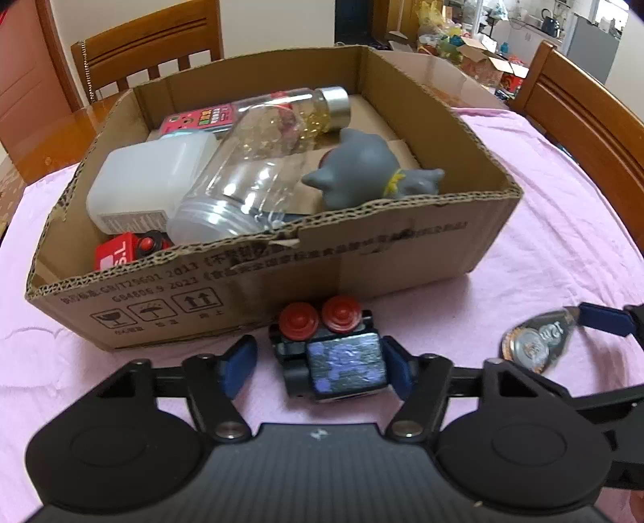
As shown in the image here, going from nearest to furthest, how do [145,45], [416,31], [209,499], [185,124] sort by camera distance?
[209,499]
[185,124]
[145,45]
[416,31]

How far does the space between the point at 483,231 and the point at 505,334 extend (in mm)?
76

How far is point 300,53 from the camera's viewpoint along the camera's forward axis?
246 mm

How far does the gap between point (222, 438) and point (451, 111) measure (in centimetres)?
20.5

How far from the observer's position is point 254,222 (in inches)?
4.99

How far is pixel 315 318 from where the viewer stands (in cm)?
13.9

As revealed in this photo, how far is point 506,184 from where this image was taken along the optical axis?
12.9 cm

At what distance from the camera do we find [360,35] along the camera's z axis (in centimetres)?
289.6

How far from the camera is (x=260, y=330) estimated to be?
0.544ft

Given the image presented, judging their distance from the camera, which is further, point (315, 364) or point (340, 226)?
point (315, 364)

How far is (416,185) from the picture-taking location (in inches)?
5.77

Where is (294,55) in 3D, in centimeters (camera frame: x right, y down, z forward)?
(-2.4, -21.9, 24.7)

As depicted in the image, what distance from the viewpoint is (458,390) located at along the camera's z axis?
88mm

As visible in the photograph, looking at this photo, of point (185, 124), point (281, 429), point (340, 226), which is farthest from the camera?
point (185, 124)

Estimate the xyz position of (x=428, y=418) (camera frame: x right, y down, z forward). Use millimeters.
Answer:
(27, 36, 64)

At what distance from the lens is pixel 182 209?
0.404ft

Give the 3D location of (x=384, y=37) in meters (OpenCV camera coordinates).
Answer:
(0.785, -2.766, 2.698)

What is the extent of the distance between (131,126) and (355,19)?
396.1 cm

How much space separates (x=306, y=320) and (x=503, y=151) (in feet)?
0.951

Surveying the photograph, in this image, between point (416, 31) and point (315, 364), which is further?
point (416, 31)

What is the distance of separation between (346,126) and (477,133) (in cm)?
17.0

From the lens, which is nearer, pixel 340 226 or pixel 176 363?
pixel 340 226

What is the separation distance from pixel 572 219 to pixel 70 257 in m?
0.407
